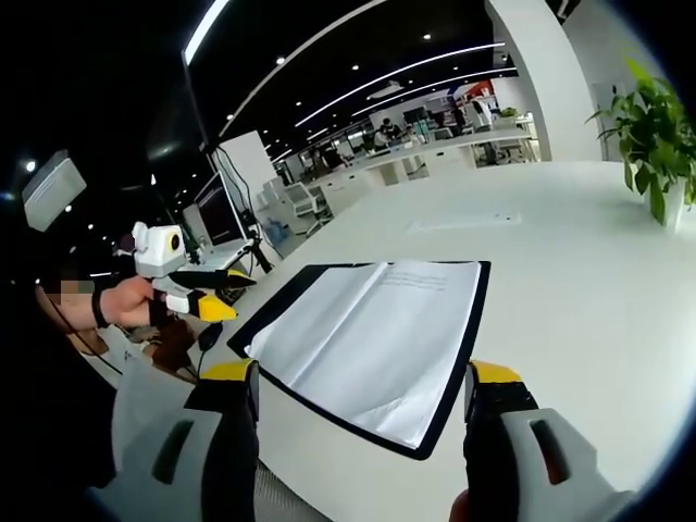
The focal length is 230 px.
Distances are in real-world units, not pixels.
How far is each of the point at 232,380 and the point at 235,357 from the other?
0.397 metres

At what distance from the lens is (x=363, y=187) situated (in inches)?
105.70

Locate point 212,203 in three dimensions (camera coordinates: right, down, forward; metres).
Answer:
(-0.498, -0.212, 0.656)

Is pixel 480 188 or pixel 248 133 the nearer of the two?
pixel 480 188

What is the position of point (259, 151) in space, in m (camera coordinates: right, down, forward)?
(-2.117, -2.457, 4.195)

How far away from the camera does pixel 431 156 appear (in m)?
2.136

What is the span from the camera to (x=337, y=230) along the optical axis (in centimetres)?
83.2

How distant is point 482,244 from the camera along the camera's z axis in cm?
39.9

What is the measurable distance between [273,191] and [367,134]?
290.1 centimetres

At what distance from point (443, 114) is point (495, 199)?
4310 millimetres

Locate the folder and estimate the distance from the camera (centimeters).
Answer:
[285, 295], 54.5 centimeters

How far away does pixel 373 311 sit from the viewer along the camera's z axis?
13.70 inches

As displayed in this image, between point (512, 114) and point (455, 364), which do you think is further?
point (512, 114)

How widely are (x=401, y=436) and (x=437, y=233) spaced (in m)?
0.439

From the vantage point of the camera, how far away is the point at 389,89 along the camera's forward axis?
4813mm

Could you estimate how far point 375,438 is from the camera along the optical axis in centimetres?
18.4

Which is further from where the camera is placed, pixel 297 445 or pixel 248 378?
pixel 297 445

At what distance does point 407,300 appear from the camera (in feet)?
1.119
